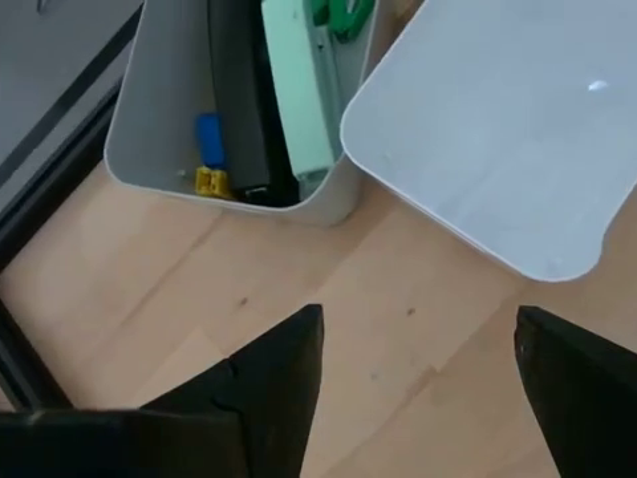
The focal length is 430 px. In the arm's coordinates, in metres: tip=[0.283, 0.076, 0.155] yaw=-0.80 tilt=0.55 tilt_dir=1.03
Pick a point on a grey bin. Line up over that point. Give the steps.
Grey bin: at (235, 146)
Going straight down, the gripper lands at: (435, 322)
Error right in the image ≈ -0.120 m
Error up in the image ≈ 0.108 m
Image right, in the arm's axes = (cos(yaw), sin(yaw)) = (cos(-0.80), sin(-0.80)) = (0.697, -0.717)
Image up, in the arm's axes = (-sin(yaw), cos(yaw)) = (0.717, 0.697)
Move = error right × image right + error up × image up = -0.120 × (0.697, -0.717) + 0.108 × (0.717, 0.697) = (-0.006, 0.161) m
Goal = tip + move = (0.283, 0.076) + (-0.006, 0.161) = (0.277, 0.237) m
Length of the move = √((-0.006)² + 0.161²) = 0.161 m
Lined up before the move (within 0.02 m)? 0.161 ≥ 0.02, so no
